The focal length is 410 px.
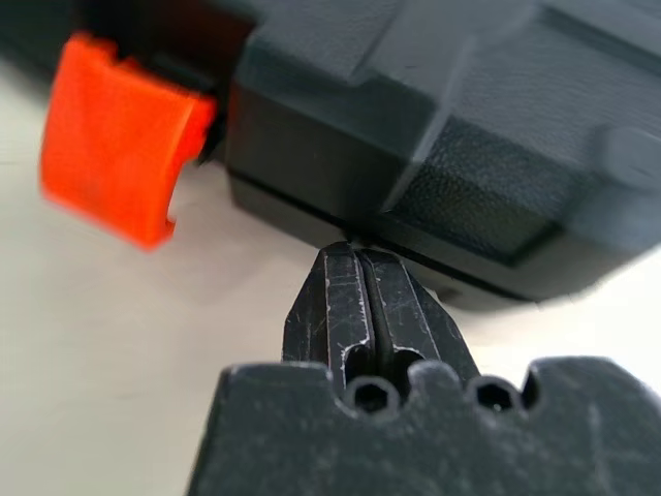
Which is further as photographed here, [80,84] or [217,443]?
[80,84]

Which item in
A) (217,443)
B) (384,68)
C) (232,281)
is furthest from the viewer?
(232,281)

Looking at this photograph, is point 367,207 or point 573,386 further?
point 367,207

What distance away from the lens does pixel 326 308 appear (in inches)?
2.65

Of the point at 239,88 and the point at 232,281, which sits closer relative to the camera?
the point at 239,88

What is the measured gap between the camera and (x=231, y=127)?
3.42 inches

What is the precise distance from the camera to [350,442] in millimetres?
45

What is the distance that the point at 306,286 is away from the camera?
0.07 m

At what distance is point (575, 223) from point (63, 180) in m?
0.10

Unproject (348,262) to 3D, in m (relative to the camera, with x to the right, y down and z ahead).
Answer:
(0.004, 0.003, 0.078)

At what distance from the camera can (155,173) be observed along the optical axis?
0.264 ft

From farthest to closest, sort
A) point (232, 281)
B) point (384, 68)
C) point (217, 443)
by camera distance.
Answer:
point (232, 281), point (384, 68), point (217, 443)

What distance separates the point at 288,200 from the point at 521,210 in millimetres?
51

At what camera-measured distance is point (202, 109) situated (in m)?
0.08

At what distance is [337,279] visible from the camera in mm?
73

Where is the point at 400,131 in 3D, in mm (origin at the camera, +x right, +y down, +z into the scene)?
(13, -20, 72)

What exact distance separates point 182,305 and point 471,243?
3.00 inches

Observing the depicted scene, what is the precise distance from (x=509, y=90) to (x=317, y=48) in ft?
0.12

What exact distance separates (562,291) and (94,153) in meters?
0.10

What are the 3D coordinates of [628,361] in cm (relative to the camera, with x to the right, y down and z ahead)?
(10.1, 3.9, 13.7)

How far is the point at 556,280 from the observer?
3.41 inches

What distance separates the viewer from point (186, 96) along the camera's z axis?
0.08m
